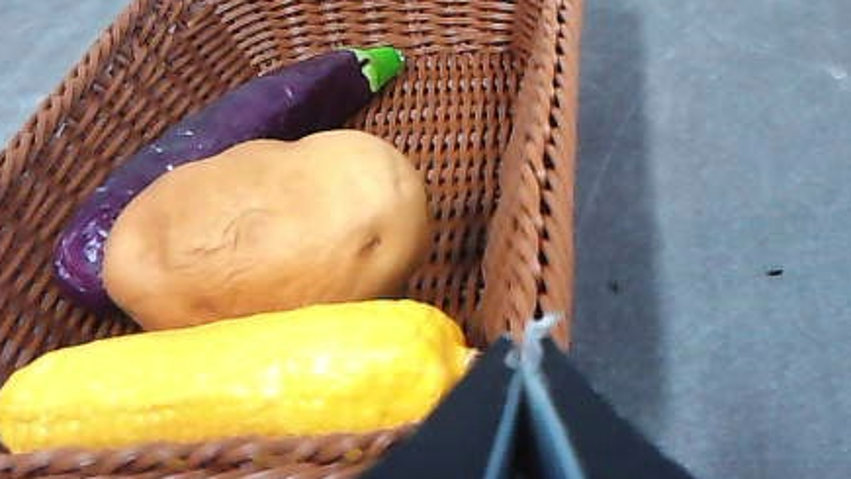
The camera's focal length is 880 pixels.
(1) Treating the picture as a map oriented with south at the top, which is further south: the potato near (x=265, y=225) or the purple eggplant near (x=312, y=96)?
Solution: the purple eggplant
(2) If a waterline drawn on the image rose steadily from its bottom edge, which of the potato near (x=265, y=225) or the yellow corn cob near (x=333, y=366) would it reach last?
Solution: the potato
(3) To get the potato near (x=265, y=225) out of the picture by the longest sideways route, do I slide it right or left?
Solution: right
(4) At a constant speed, which of the yellow corn cob near (x=333, y=366) or the purple eggplant near (x=312, y=96) would the camera reach sooner if heading straight for it?
Solution: the yellow corn cob
